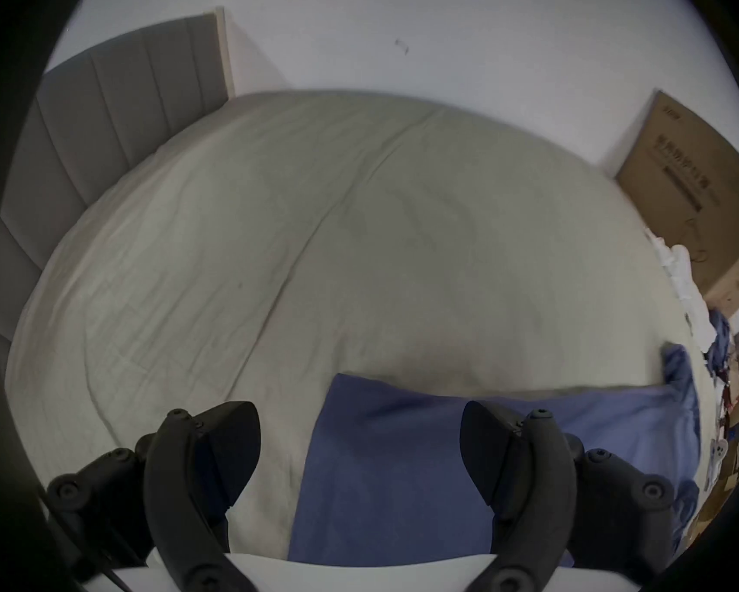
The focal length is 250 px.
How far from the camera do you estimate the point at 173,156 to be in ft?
1.073

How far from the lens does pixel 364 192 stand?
26.8cm

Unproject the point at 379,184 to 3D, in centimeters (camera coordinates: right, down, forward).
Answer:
(1.2, -13.5, 27.8)

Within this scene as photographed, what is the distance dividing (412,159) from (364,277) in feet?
0.758

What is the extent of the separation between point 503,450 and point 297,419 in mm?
122

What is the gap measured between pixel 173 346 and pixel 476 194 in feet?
1.224

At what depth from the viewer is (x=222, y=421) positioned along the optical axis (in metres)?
0.070

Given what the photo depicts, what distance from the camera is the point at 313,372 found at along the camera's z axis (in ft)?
0.520

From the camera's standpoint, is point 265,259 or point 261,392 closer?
point 261,392

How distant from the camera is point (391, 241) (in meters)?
0.228

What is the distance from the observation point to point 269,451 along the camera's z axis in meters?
0.127

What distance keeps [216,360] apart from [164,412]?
63 millimetres

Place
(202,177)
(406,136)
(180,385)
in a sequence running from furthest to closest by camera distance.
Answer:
(406,136), (202,177), (180,385)

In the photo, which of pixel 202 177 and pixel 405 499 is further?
pixel 202 177

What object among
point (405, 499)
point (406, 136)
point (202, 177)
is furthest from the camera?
point (406, 136)

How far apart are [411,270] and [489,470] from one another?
16.7 cm

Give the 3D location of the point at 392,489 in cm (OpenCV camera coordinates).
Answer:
(1.5, 12.0, 12.1)

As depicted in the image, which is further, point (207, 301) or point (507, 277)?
point (507, 277)

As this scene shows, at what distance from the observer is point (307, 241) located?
22.0 cm

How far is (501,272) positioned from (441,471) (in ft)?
0.606

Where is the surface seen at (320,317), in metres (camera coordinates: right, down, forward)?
(-0.036, 0.016, 0.181)

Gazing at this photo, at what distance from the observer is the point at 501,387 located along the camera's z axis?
0.528ft

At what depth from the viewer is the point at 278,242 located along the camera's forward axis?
217 mm
